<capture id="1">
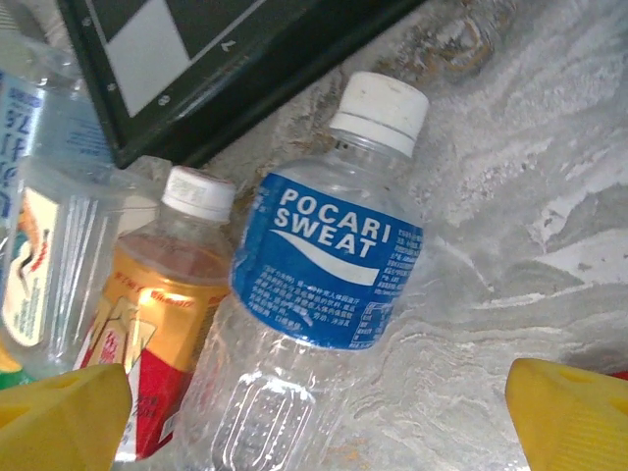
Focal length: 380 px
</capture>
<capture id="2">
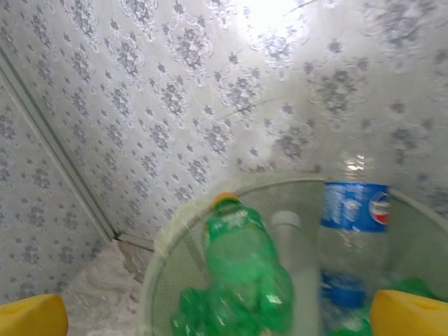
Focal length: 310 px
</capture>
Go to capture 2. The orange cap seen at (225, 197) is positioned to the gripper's right.
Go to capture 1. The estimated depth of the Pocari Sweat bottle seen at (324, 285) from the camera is 118 mm.
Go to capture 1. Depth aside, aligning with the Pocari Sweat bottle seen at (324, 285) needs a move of 2 mm to the right and 8 mm up.
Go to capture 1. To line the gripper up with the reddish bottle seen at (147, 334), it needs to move 70 mm to the left.
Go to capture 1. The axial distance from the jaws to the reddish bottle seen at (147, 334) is 56 mm.
